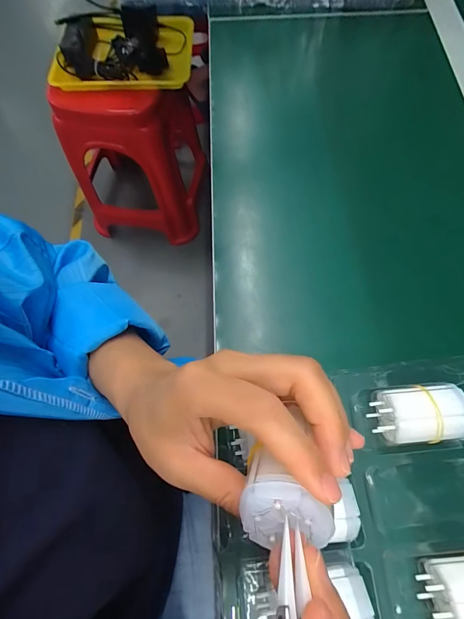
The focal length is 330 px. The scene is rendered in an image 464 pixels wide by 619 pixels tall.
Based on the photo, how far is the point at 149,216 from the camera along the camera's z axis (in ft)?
2.940

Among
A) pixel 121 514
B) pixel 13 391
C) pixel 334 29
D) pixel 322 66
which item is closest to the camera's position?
pixel 13 391

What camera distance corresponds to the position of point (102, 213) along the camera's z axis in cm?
89.8

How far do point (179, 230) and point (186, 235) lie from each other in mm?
24

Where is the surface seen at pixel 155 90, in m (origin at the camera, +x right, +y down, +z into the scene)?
(-0.144, -0.411, 0.616)

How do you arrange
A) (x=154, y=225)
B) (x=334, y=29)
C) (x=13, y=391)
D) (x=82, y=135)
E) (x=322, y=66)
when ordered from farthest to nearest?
(x=154, y=225), (x=82, y=135), (x=322, y=66), (x=334, y=29), (x=13, y=391)

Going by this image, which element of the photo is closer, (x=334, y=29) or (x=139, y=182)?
(x=334, y=29)

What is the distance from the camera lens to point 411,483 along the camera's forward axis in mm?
240

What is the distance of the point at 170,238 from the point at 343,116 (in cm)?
55.4

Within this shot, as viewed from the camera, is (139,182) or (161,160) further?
(139,182)

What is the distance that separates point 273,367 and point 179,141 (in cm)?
92.5

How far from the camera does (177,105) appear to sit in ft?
2.269

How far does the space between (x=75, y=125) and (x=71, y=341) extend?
1.988 ft

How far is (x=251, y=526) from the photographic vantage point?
5.44 inches

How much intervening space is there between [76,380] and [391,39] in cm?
58.1

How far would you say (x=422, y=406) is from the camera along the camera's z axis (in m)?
0.229

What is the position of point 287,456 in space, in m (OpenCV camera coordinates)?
(0.021, 0.056, 0.126)

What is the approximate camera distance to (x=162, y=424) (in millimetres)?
167

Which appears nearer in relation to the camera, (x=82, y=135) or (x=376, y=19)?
(x=376, y=19)

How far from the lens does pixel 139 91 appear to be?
61.7cm

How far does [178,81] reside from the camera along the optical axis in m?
0.612

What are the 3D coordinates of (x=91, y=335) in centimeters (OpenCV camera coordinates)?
(-10.5, 1.9, 24.4)

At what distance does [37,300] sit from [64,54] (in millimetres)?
617
